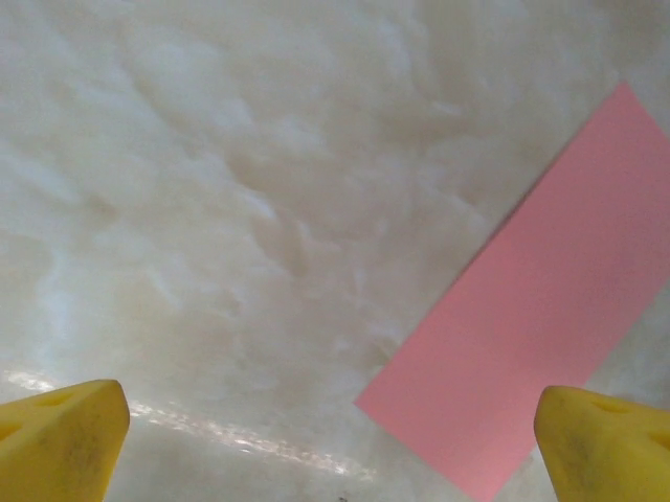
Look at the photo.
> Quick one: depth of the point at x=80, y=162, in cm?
13.5 centimetres
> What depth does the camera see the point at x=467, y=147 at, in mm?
175 millimetres
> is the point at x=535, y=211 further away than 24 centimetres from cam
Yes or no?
no
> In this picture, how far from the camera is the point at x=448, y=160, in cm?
17.4 centimetres
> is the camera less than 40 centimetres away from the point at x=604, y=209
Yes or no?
yes
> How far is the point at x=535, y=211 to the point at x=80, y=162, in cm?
18.7 centimetres
